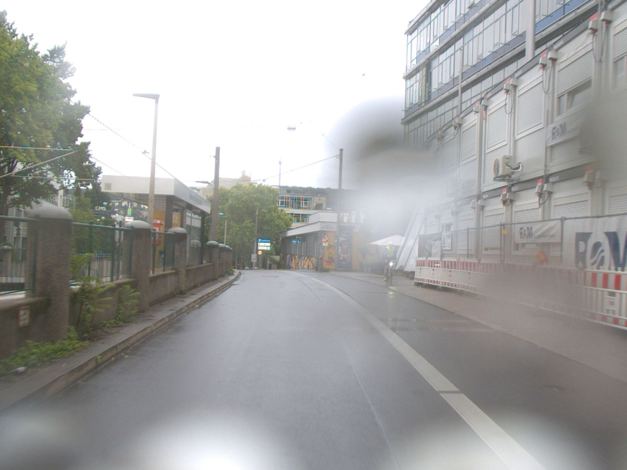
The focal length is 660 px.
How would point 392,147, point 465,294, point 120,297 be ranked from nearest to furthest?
point 120,297, point 465,294, point 392,147

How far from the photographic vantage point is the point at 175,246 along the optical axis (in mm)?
16578

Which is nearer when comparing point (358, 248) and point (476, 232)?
point (476, 232)

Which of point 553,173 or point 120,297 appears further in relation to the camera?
point 553,173

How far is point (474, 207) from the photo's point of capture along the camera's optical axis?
811 inches

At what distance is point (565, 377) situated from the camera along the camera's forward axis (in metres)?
7.44

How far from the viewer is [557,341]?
984 cm

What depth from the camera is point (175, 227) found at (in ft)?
53.5

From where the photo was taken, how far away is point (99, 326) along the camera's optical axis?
9702 mm

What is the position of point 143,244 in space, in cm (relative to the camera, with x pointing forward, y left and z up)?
(1235, 314, -16)

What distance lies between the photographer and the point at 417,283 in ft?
83.5

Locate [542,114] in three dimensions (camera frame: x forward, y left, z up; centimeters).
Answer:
(1536, -535, 268)

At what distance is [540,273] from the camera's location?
47.2ft

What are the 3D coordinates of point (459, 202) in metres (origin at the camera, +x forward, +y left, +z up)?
(22.16, -4.91, 1.02)

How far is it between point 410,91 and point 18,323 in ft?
159

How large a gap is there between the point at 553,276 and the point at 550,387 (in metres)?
7.36

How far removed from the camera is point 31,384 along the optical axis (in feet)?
20.5

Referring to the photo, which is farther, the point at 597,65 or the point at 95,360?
the point at 597,65

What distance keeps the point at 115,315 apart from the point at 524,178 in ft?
34.7

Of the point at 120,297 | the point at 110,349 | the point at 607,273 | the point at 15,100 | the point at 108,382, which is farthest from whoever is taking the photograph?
the point at 15,100

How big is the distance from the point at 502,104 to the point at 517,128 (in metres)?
1.56

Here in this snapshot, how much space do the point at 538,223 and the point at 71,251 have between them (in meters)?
10.7

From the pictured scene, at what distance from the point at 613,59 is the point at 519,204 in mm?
5181
